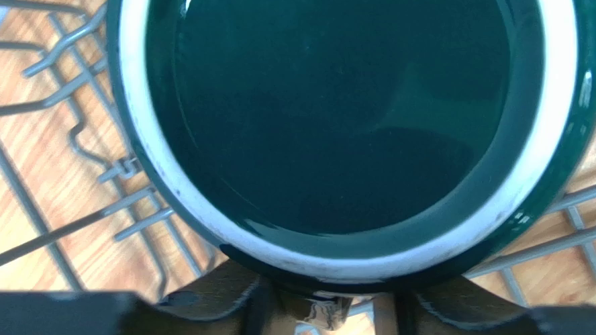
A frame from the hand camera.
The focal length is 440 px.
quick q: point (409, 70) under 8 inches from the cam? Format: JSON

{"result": true}

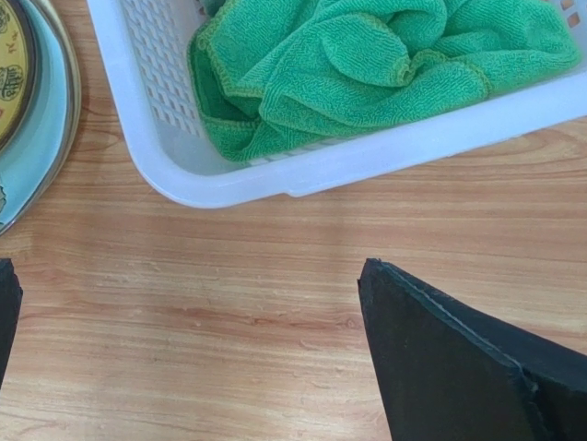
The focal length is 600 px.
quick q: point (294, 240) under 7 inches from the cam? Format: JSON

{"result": false}

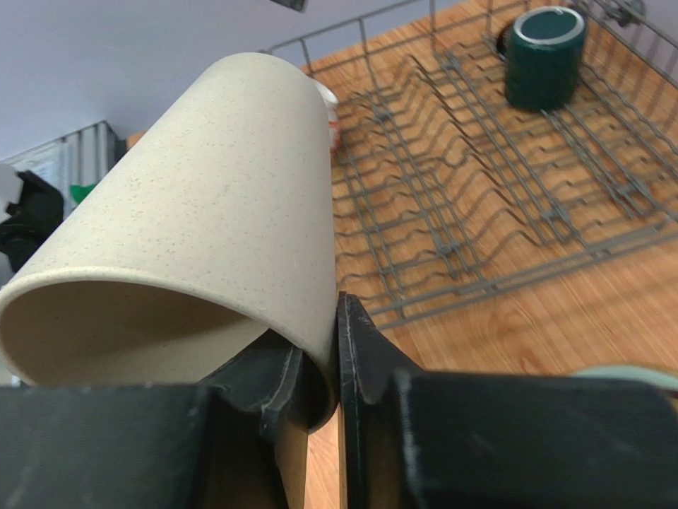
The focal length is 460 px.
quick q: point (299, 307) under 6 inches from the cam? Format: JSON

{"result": true}

